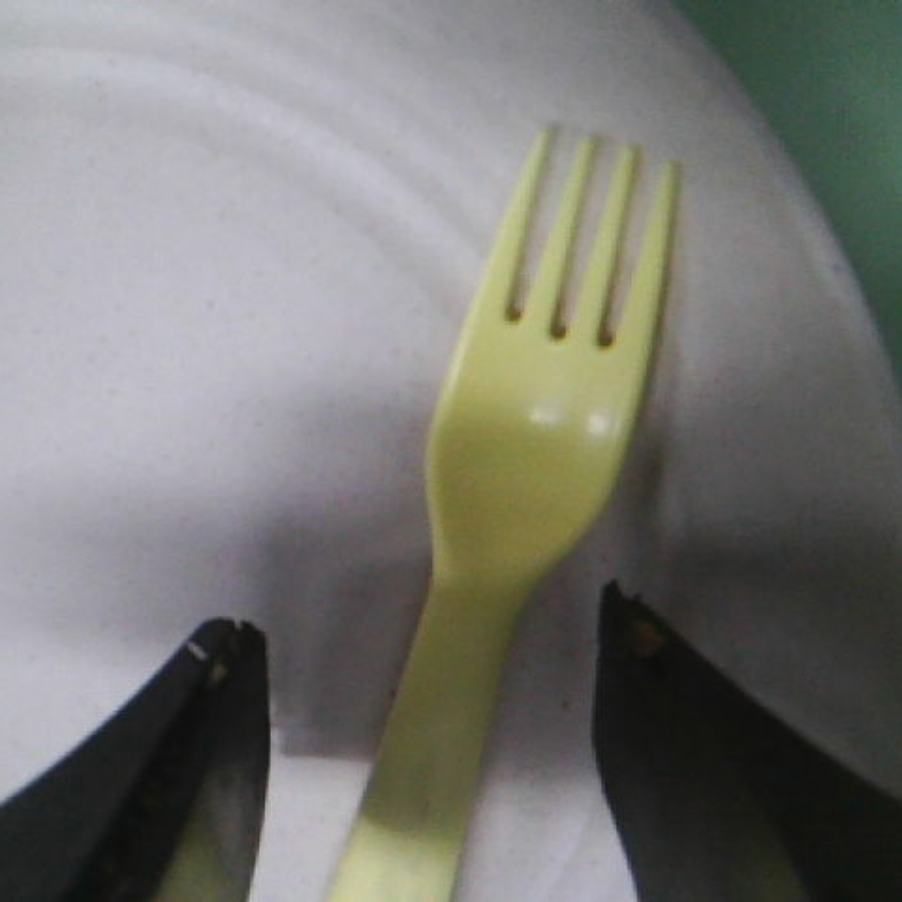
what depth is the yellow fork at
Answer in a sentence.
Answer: In this image, the depth of the yellow fork is roughly 11.8 cm.
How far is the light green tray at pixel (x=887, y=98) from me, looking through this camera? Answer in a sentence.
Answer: The depth of the light green tray is 11.6 cm.
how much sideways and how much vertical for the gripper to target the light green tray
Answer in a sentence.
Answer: Aligning the claw with the light green tray in the gripper's own frame takes 5.6 cm right and 6.9 cm up.
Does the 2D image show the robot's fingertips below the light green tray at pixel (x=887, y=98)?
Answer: Yes.
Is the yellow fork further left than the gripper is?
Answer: no
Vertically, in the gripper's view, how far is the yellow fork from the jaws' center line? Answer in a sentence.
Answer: In the tool frame, the up-or-down offset from the tool line to the yellow fork is 3.3 cm up.
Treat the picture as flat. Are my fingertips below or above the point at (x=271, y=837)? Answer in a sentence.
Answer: In the picture, the fingertips are above the point at (x=271, y=837).
